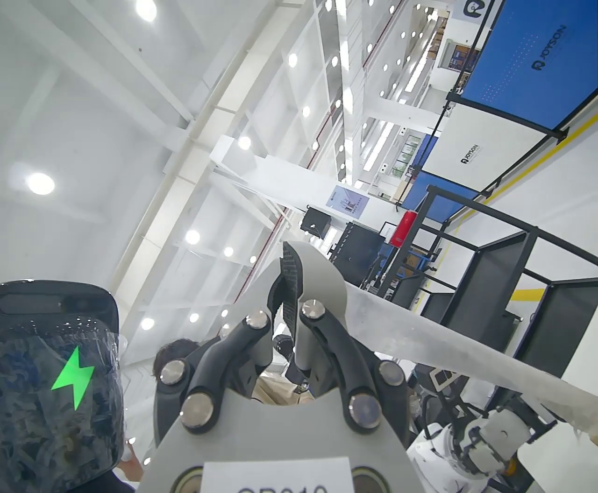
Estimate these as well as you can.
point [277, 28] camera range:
278.8 cm
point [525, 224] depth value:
68.4 cm
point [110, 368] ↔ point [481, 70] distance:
259.3 cm
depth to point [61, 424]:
19.4 cm
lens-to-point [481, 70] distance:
158.1 cm
